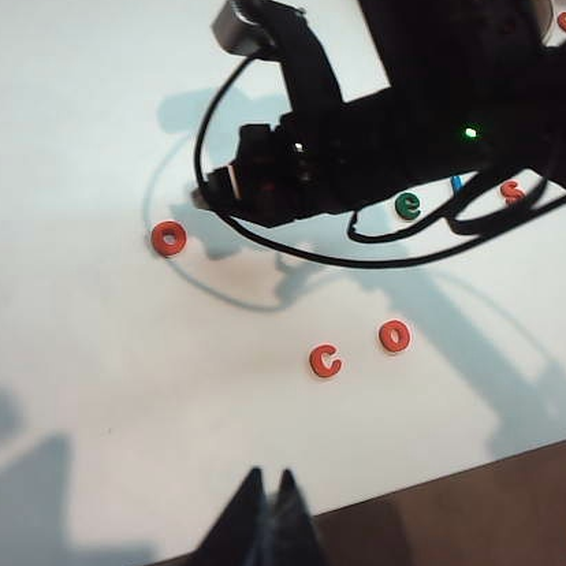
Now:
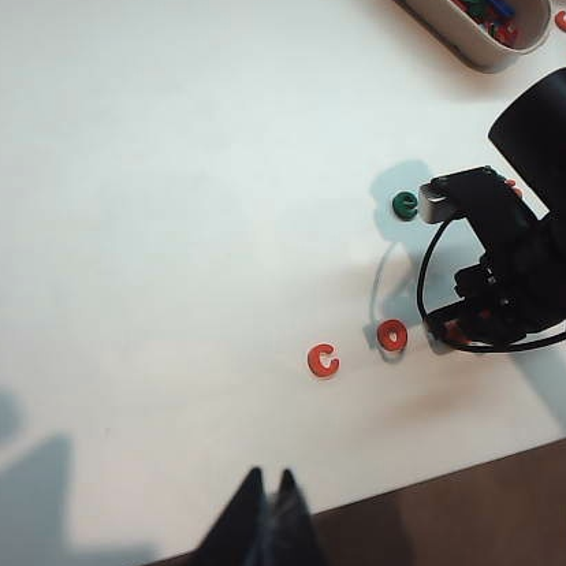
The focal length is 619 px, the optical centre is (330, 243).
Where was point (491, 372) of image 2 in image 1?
[492, 373]
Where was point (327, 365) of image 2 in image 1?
[329, 366]
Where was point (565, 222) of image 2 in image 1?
moved
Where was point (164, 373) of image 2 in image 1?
[165, 374]
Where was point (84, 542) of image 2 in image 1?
[84, 542]
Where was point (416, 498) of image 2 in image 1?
[416, 499]
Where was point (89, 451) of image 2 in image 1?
[89, 452]
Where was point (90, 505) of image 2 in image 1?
[91, 505]
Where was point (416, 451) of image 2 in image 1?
[417, 452]
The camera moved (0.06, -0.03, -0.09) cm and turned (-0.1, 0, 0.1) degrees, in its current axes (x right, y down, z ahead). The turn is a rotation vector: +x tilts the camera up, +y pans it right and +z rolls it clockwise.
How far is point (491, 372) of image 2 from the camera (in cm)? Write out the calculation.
Same point in image 1: (492, 373)
Lens distortion: small
With the camera's turn undone = (492, 373) rotated by (0.1, 0, -0.1) degrees = (492, 372)
Parallax in x = 492 - 491 = 1 px, too small to triangulate
Depth ≈ 51.2 cm
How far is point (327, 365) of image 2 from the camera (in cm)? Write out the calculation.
Same point in image 1: (329, 366)
Lens distortion: small
With the camera's turn undone = (329, 366) rotated by (0.1, 0, -0.1) degrees = (329, 365)
Parallax in x = 329 - 327 = 2 px, too small to triangulate
Depth ≈ 46.1 cm
